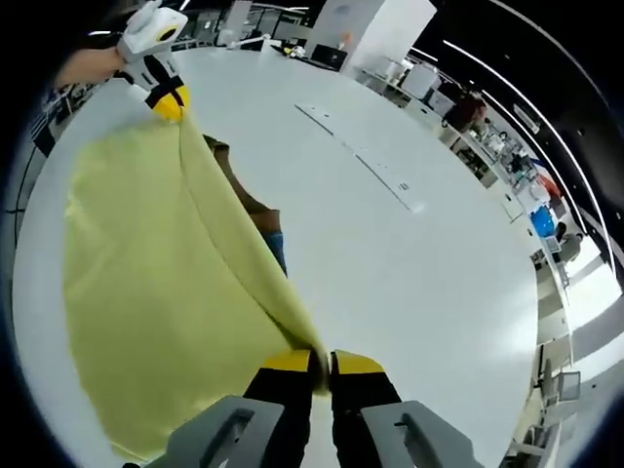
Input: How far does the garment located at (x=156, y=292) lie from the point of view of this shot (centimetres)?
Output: Close to 10.0 centimetres.
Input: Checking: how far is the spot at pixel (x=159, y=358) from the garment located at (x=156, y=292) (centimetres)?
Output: roughly 4.2 centimetres
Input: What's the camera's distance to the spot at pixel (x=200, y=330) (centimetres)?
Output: Roughly 10.4 centimetres.
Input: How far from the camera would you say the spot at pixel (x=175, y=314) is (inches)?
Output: About 4.0 inches from the camera.
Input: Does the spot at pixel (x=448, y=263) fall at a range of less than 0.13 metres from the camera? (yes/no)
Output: no
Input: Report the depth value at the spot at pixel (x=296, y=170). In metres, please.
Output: The depth is 0.212 metres.
